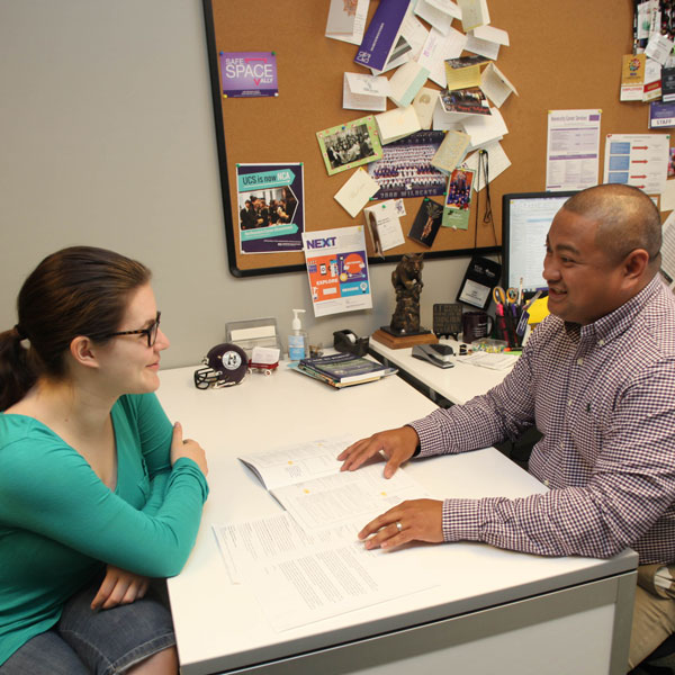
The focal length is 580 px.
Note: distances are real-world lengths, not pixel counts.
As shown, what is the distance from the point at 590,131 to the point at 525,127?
294mm

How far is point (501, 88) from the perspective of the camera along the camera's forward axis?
2184 mm

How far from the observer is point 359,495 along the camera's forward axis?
46.2 inches

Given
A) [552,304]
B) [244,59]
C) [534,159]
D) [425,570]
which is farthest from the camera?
[534,159]

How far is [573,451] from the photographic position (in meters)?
1.22

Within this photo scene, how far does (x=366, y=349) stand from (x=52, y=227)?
44.3 inches

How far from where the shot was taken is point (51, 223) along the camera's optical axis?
1845 millimetres

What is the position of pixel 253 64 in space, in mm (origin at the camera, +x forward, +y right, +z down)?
(1897, -274, -893)

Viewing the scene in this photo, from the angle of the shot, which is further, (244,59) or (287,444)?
(244,59)

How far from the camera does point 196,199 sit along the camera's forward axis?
1956 millimetres

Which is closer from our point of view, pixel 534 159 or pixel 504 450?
pixel 504 450

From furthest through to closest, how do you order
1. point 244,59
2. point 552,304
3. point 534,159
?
point 534,159 → point 244,59 → point 552,304

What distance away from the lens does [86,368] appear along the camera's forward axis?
3.33 feet

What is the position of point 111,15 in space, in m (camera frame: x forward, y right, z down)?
(1.75, -0.68, -0.97)

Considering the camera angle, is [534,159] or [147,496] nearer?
[147,496]

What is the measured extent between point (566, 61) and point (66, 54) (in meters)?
1.78

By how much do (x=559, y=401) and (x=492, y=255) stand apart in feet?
3.95

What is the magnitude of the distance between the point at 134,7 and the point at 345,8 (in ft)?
2.22

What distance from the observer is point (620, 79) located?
2.32 meters

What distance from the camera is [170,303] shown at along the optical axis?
6.60ft

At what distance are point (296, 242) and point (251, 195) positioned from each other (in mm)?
230

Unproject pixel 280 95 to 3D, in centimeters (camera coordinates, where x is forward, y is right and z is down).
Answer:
(195, -19, -82)

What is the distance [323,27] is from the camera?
1.95 meters
